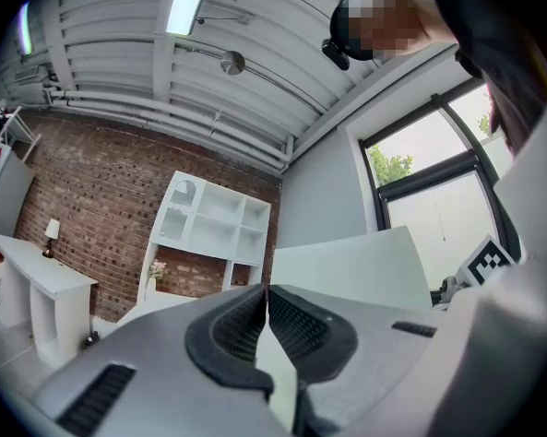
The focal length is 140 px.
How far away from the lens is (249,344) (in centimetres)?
7.7

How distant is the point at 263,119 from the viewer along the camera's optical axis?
1628 mm

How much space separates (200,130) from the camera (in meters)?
1.319

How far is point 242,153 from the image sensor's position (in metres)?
1.688

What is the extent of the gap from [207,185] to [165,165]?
667 millimetres

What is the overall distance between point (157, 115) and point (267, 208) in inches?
66.68

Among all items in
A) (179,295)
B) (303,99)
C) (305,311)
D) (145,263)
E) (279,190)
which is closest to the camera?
(305,311)

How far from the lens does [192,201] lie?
1.099m

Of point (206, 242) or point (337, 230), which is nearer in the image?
point (337, 230)

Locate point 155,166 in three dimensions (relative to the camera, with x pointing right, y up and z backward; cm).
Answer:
(-133.6, 59.8, -123.0)

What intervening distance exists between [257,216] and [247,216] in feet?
0.424

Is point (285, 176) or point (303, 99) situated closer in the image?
point (303, 99)

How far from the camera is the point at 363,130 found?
4.132 feet

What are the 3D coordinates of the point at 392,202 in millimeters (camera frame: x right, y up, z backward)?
(1030, 139, -1001)

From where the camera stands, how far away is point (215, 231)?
1.364 metres

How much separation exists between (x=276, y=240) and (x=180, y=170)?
1.485 metres

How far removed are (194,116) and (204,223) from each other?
3.786 feet

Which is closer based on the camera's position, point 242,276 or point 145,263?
point 145,263

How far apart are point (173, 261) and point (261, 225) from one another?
97.9cm

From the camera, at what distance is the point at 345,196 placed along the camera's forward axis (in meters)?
1.149

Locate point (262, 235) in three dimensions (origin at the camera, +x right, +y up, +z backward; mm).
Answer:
(-113, -175, -1411)

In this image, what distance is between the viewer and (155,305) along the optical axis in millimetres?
826

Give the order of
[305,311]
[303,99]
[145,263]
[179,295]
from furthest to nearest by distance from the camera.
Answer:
[303,99] > [179,295] > [145,263] > [305,311]
